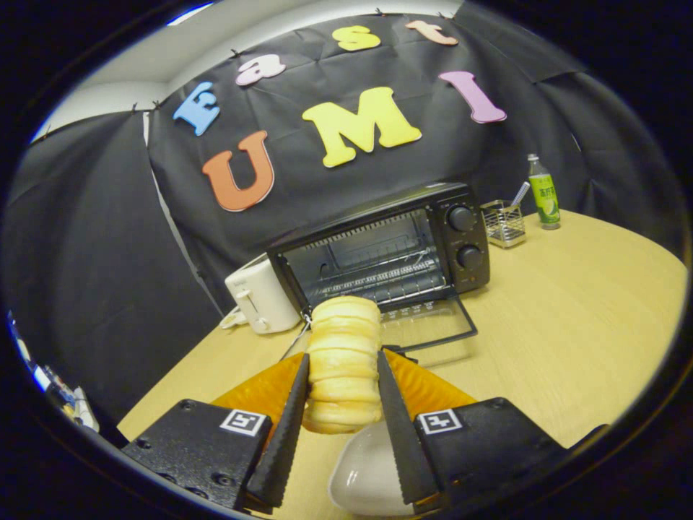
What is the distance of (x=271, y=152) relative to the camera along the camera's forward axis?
2.410ft

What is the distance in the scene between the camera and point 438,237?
0.311m

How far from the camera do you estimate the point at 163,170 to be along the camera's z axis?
758 millimetres

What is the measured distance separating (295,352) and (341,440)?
195 mm

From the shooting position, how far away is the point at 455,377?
18.9 centimetres

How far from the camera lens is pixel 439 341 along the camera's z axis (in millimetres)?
231

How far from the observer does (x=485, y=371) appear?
178mm

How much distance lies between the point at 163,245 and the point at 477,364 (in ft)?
3.474

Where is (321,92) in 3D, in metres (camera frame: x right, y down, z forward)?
(-0.092, -0.725, 0.670)

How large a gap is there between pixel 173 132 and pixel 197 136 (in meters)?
0.206

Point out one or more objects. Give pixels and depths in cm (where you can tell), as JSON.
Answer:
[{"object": "white oval dish", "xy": [369, 473]}, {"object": "green-labelled clear bottle", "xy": [543, 193]}, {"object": "pale wooden bench", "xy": [571, 318]}, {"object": "small wire mesh basket", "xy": [503, 222]}, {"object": "white plastic pop-up toaster", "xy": [258, 296], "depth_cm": 41.9}]

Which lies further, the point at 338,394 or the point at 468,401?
the point at 338,394

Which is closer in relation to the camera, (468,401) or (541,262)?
(468,401)

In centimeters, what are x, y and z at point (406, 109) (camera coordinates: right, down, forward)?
(20.1, -59.0, 62.9)

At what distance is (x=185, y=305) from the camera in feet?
2.518

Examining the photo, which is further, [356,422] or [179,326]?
[179,326]

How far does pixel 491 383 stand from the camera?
6.34 inches

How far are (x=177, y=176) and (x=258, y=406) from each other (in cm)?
110.9
